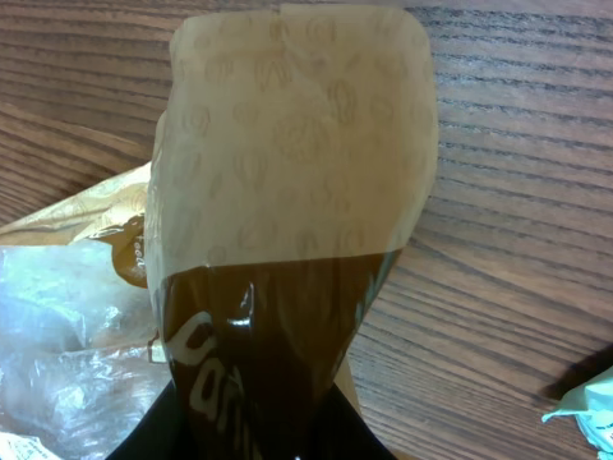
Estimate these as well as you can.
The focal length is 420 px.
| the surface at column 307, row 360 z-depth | 7.3 centimetres |
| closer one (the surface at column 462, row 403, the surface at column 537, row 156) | the surface at column 537, row 156 |
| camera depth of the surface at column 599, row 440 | 17.2 centimetres |
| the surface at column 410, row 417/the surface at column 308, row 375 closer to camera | the surface at column 308, row 375 |
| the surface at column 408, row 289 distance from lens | 17.9 centimetres |
